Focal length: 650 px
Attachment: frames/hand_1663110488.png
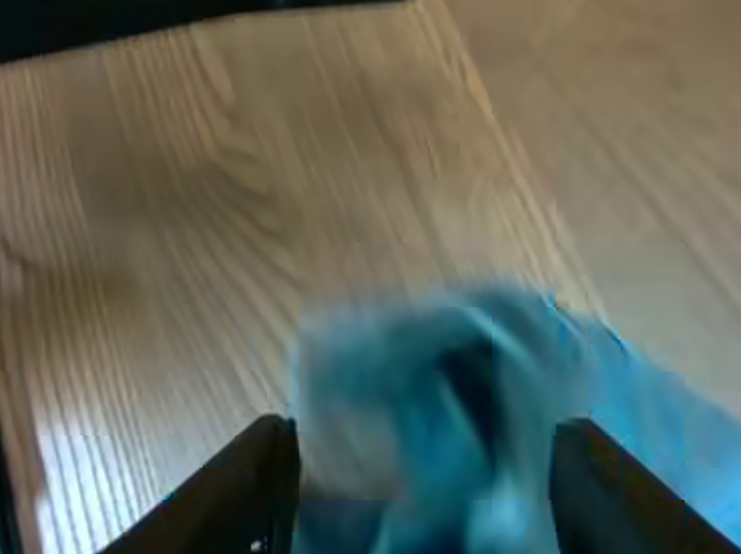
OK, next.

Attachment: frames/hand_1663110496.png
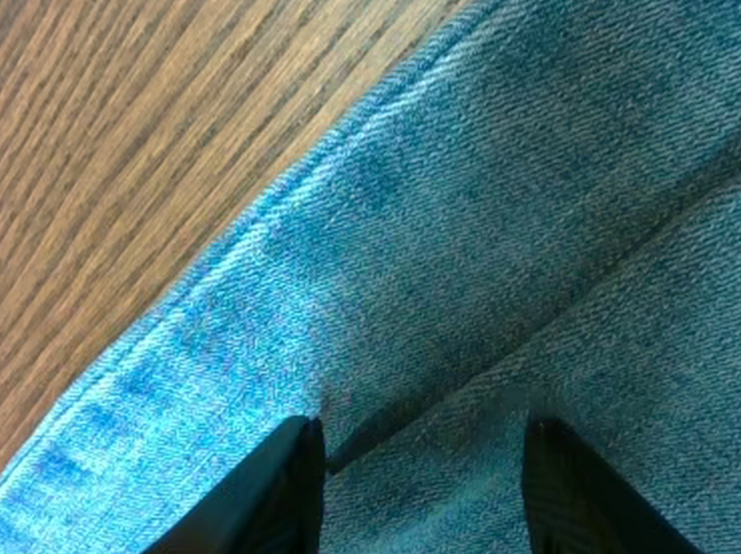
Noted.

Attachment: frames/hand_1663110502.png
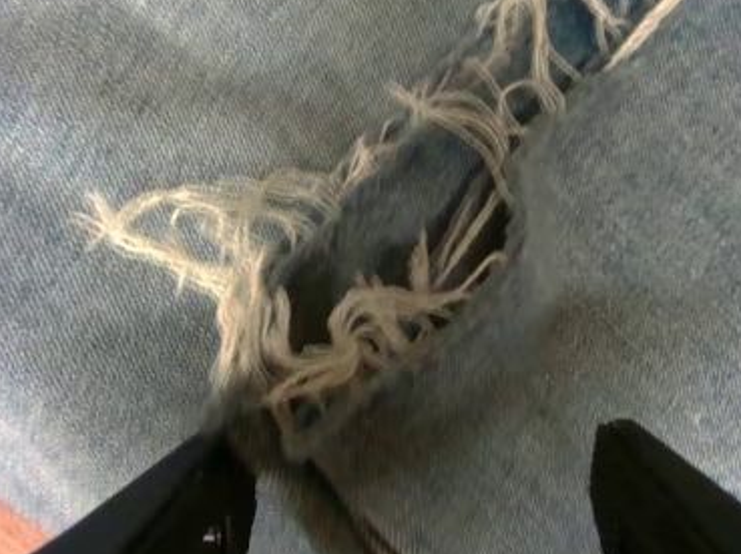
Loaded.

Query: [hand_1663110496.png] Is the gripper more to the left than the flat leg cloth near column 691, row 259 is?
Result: yes
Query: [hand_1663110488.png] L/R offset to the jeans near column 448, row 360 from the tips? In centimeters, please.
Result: 1.5 cm to the right
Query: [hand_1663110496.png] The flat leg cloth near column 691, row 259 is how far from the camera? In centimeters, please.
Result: 8.6 cm
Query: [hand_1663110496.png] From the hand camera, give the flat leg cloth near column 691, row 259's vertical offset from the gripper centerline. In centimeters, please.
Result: 3.0 cm up
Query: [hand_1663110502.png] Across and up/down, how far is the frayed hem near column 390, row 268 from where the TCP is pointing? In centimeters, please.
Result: 0.6 cm to the left, then 1.3 cm up
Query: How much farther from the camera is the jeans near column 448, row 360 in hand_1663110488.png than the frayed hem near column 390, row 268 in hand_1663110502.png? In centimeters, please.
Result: 27.3 cm
